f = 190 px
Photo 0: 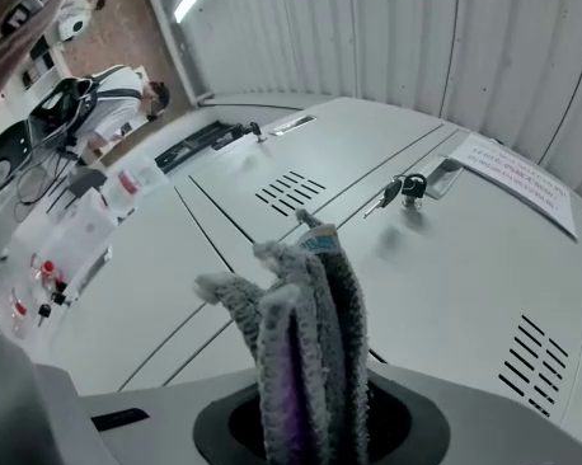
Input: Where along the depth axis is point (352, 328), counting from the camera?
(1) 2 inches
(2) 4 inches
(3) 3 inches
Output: (3)
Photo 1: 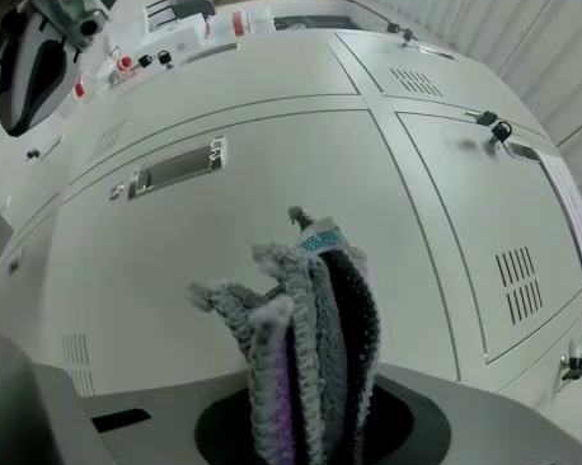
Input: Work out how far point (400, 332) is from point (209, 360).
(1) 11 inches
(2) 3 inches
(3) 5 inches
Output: (3)
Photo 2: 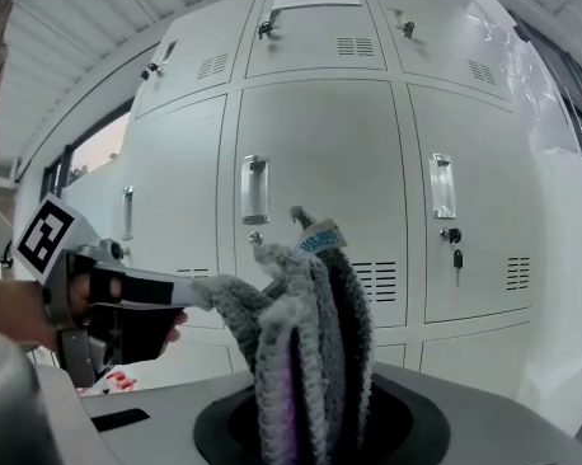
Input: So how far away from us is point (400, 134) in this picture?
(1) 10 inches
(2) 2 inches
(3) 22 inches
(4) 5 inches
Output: (1)
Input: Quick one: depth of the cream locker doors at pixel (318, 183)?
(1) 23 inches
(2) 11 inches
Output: (2)
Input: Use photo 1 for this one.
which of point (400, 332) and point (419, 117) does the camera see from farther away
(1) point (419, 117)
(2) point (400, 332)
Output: (1)
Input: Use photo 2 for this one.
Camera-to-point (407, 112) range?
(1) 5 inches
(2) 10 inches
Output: (2)
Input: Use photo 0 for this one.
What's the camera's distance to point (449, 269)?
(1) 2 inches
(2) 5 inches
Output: (2)
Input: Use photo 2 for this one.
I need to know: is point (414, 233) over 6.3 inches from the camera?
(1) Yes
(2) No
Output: (1)
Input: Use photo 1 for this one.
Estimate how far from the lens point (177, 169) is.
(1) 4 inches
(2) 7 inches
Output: (2)
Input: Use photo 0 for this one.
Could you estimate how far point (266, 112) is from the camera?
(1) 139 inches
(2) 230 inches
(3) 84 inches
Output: (3)
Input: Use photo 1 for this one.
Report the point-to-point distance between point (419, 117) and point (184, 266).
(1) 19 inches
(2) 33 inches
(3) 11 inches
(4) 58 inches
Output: (3)
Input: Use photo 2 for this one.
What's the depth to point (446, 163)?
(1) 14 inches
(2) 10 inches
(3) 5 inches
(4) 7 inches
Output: (2)
